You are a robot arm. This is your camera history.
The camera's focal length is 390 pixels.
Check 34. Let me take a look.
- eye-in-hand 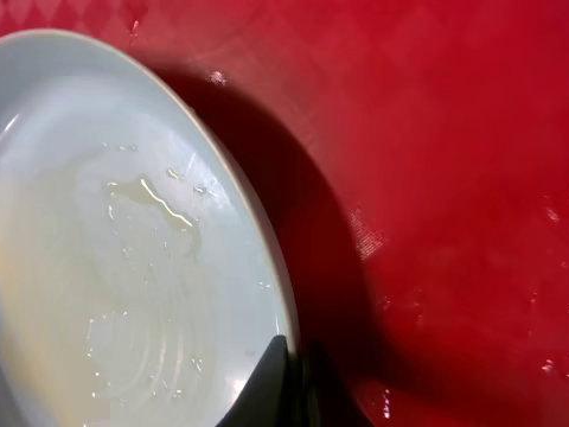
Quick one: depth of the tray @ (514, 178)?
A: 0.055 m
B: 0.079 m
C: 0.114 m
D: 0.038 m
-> B: 0.079 m
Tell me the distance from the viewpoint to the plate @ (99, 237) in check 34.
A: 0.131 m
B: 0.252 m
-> A: 0.131 m
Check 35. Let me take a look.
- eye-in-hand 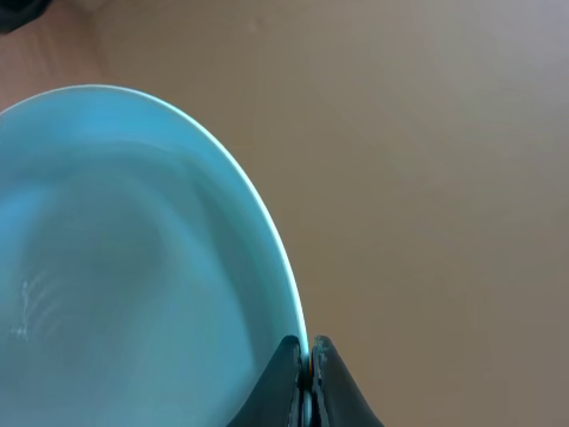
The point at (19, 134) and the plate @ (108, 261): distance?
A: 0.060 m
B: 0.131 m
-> A: 0.060 m
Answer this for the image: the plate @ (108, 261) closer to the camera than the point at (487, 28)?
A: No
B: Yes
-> B: Yes
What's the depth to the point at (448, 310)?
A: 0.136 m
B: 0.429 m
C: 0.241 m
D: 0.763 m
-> B: 0.429 m
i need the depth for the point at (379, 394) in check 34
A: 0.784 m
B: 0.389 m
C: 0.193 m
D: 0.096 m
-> D: 0.096 m
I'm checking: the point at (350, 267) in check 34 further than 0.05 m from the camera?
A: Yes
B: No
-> A: Yes
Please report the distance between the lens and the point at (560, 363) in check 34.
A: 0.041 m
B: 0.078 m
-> B: 0.078 m
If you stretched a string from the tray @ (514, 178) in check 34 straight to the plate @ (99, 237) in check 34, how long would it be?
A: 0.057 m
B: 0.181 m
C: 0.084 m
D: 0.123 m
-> D: 0.123 m
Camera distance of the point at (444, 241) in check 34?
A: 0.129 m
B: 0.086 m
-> B: 0.086 m
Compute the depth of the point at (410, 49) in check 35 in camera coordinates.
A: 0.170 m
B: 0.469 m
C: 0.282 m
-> B: 0.469 m
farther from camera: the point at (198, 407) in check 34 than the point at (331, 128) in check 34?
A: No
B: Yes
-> B: Yes
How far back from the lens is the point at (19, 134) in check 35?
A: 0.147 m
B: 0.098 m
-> A: 0.147 m
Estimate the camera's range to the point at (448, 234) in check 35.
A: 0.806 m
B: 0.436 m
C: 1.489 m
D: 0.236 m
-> B: 0.436 m
